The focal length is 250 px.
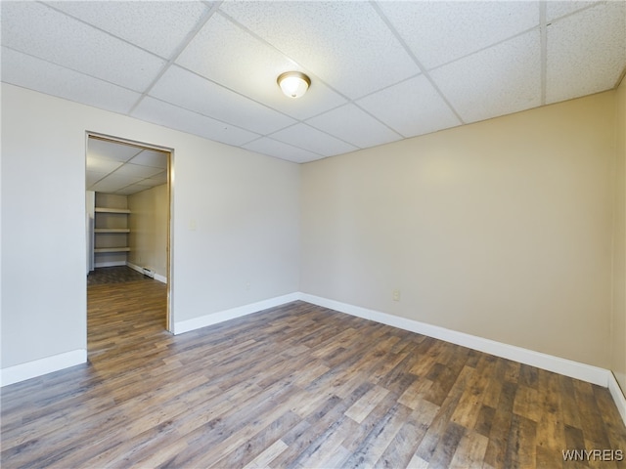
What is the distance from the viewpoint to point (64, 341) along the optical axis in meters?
2.29

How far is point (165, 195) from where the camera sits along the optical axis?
5.84 metres

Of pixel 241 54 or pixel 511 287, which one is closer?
pixel 241 54

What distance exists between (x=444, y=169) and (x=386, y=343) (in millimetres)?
2101

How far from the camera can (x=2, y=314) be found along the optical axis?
2016mm

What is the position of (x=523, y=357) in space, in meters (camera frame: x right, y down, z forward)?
(2.03, 1.18, 2.44)

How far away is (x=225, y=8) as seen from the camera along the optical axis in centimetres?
134

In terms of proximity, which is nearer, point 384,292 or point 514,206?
point 514,206

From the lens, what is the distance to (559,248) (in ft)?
7.47

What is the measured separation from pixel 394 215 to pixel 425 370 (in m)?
1.82

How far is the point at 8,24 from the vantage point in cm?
143

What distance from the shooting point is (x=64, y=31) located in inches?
58.6

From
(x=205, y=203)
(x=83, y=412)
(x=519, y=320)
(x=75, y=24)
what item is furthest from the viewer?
(x=205, y=203)

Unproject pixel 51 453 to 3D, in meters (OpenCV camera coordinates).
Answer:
(-1.47, 1.23, 1.42)

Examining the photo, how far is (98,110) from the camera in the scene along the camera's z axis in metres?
2.46

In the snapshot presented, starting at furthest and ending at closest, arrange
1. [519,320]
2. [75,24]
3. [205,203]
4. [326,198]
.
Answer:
[326,198], [205,203], [519,320], [75,24]

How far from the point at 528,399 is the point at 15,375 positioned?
160 inches

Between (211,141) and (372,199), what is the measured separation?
2.31 metres

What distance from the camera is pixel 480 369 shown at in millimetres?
2322

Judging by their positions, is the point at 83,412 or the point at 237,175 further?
the point at 237,175

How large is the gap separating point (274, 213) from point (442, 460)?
136 inches

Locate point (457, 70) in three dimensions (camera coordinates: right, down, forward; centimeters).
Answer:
(104, -119, 183)

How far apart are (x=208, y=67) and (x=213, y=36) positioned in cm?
33
